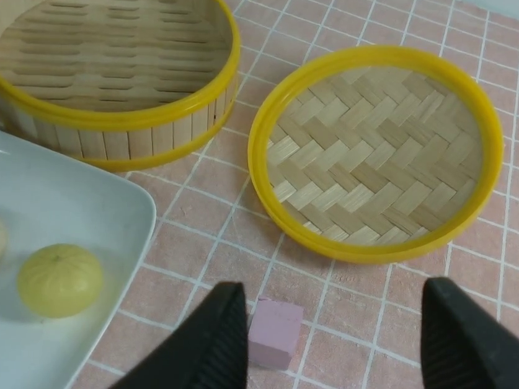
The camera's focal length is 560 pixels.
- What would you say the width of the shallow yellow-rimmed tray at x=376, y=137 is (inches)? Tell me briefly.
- I'd estimate 8.8 inches.
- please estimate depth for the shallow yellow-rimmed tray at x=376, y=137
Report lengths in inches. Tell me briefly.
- The camera is 21.1 inches from the shallow yellow-rimmed tray at x=376, y=137.
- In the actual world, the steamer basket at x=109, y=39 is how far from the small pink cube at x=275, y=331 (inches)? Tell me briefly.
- The distance is about 13.3 inches.
